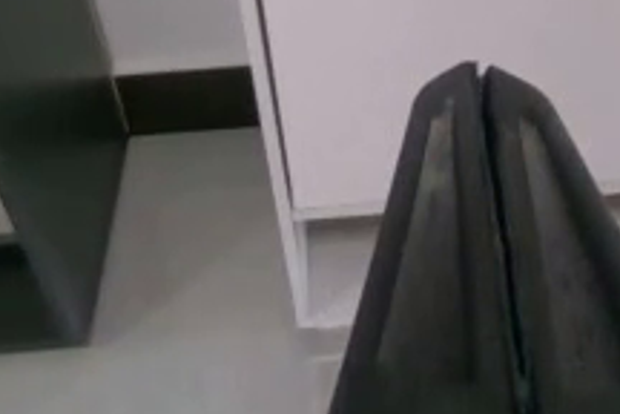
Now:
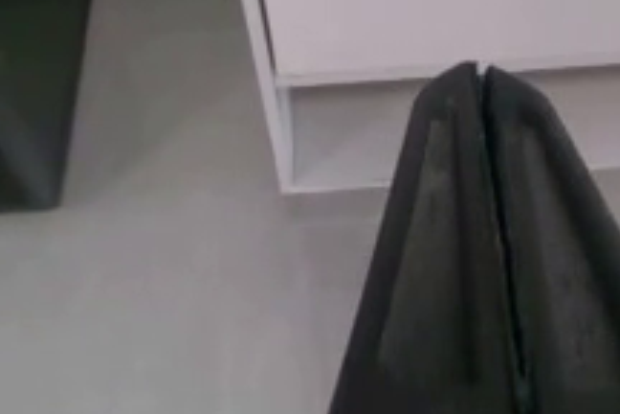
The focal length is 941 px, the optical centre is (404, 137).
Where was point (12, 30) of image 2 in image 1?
[55, 176]
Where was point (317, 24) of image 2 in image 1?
[329, 160]
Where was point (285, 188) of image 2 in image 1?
[301, 322]
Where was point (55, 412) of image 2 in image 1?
out of view
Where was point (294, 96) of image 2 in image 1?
[310, 230]
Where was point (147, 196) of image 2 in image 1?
[171, 335]
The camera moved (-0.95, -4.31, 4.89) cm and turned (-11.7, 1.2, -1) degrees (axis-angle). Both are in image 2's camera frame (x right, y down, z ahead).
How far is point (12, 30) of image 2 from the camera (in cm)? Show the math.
Match in image 1: (55, 176)
Lens distortion: small
With the camera's turn undone = (55, 176) rotated by (11.7, -1.2, 1) degrees = (29, -24)
Parallax in y = -24 - 30 = -54 px
Pixels from centre = -24 - 137 = -161 px
Depth = (focal length × move down - pixels from centre × move ahead) / parallax = (941 × (-4.31) - (-161) × 4.89) / (-54) = (-4055.71 - (-787.29)) / (-54) = -3268.42 / (-54) = 60.5 cm
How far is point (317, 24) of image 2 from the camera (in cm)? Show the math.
Match in image 1: (329, 160)
Lens distortion: small
With the camera's turn undone = (329, 160) rotated by (11.7, -1.2, 1) degrees = (309, -36)
Parallax in y = -36 - 24 = -60 px
Pixels from centre = -36 - 137 = -173 px
Depth = (focal length × move down - pixels from centre × move ahead) / parallax = (941 × (-4.31) - (-173) × 4.89) / (-60) = (-4055.71 - (-845.97)) / (-60) = -3209.74 / (-60) = 53.5 cm
